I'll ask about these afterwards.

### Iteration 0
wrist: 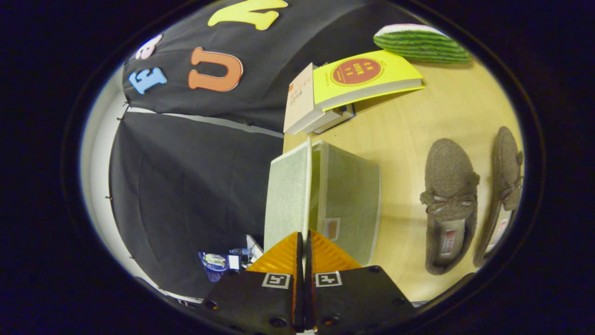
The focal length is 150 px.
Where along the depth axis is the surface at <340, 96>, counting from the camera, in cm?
29.4 cm, roughly.
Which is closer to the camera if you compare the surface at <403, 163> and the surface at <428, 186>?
I'd say the surface at <428, 186>.
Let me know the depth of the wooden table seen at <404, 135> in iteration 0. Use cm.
Depth: 25.1 cm.
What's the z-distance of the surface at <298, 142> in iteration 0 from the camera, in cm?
Close to 62.1 cm.

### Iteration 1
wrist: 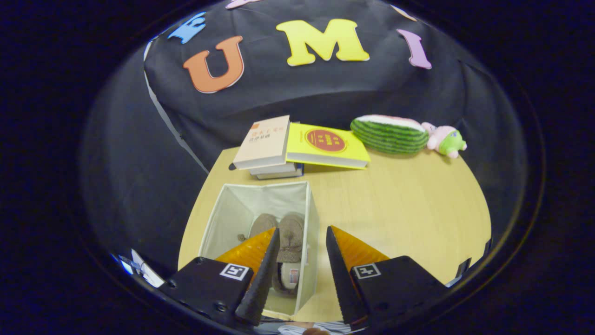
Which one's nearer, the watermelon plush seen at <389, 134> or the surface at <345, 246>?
The surface at <345, 246>, by the look of it.
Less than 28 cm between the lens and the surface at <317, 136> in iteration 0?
No.
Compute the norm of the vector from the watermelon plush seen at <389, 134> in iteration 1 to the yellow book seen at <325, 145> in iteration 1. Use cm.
Around 21.6 cm, point to point.
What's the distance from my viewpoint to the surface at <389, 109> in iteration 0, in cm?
It's roughly 28.4 cm from the lens.
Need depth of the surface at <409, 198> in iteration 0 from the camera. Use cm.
Somewhere near 22.3 cm.
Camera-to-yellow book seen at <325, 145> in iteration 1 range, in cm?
It's about 45.2 cm away.
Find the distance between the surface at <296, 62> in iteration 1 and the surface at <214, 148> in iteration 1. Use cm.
Close to 70.2 cm.
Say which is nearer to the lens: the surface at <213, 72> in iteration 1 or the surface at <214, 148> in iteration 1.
The surface at <213, 72> in iteration 1 is closer to the camera.
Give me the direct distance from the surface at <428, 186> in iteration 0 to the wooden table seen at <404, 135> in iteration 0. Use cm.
About 13.1 cm.
